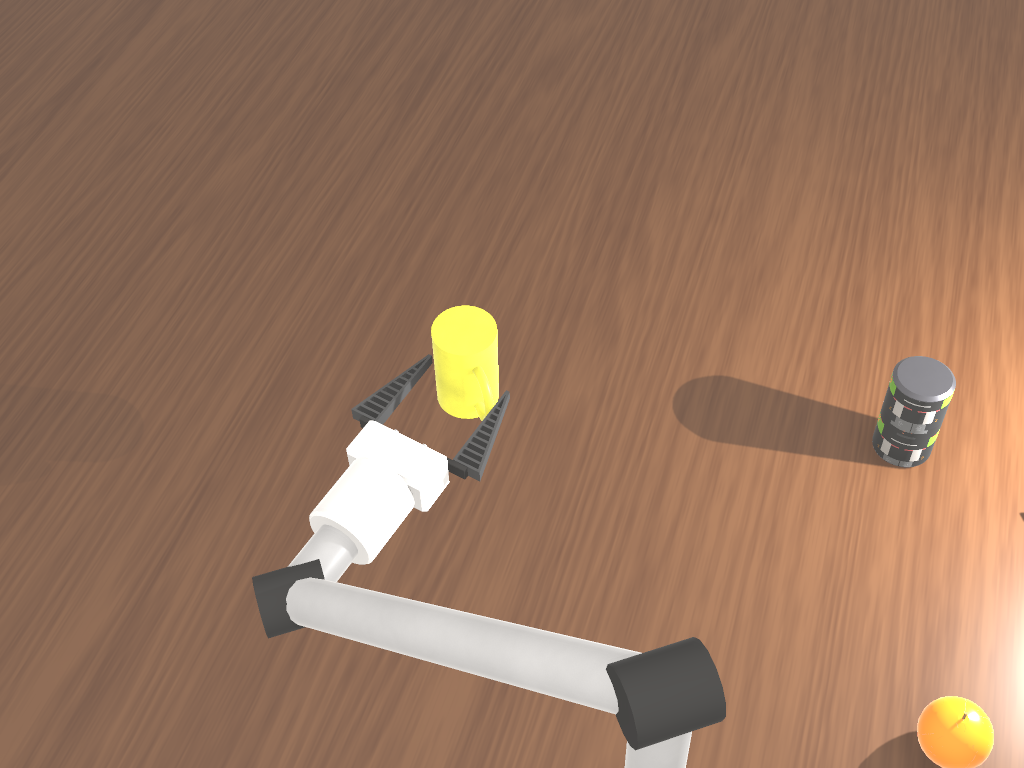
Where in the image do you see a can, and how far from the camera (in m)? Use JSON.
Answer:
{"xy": [913, 411], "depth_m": 1.291}

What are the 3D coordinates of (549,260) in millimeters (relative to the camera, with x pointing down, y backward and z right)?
(-165, -1609, 50)

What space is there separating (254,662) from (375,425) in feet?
0.908

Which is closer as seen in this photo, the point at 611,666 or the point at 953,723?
the point at 611,666

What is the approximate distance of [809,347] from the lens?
1.491 metres

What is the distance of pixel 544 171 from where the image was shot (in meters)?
1.733

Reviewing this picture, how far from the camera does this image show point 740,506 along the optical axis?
1337mm

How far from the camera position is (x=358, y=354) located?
1506 mm

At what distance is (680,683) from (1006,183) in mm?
1179

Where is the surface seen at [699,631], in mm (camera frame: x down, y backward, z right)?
(254, -1235, 192)

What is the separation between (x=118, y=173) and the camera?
175.9cm

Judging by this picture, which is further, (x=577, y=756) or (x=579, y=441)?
(x=579, y=441)

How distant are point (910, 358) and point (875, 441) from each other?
0.113m

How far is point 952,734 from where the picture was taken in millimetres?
1093

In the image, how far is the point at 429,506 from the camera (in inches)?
46.26

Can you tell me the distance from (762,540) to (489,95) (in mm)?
882

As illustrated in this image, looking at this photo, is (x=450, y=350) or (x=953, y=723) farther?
(x=450, y=350)

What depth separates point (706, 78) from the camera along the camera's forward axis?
187.1 centimetres
